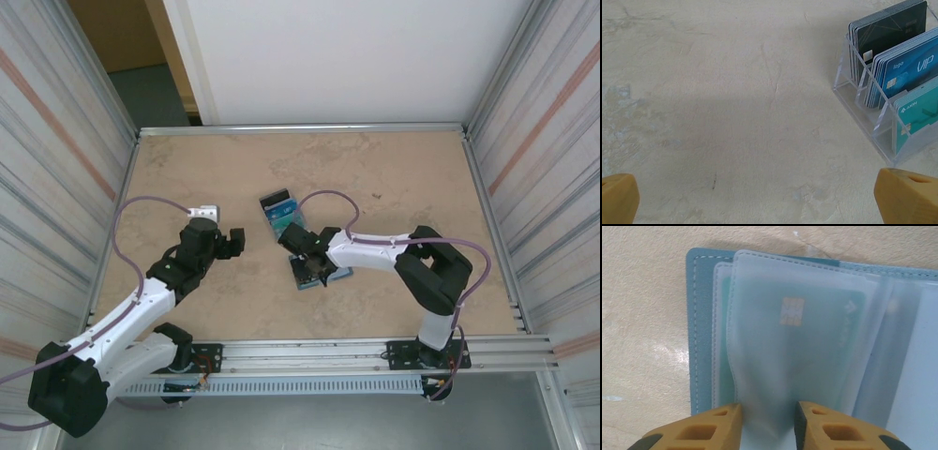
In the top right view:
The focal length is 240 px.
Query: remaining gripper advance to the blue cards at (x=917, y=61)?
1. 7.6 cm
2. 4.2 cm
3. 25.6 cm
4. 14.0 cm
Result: 4. 14.0 cm
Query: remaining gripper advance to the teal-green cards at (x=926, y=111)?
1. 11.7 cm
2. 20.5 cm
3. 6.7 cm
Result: 1. 11.7 cm
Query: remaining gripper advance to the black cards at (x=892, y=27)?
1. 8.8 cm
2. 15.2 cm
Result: 2. 15.2 cm
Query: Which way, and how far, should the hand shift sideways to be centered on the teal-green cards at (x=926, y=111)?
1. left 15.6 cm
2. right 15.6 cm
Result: 2. right 15.6 cm
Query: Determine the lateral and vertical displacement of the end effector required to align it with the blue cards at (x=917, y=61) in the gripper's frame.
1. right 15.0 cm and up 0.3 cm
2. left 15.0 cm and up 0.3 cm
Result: 1. right 15.0 cm and up 0.3 cm
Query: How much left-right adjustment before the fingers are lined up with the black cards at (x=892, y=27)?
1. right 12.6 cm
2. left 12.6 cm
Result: 1. right 12.6 cm
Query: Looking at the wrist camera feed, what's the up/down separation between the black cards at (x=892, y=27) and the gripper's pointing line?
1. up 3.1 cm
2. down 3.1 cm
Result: 1. up 3.1 cm
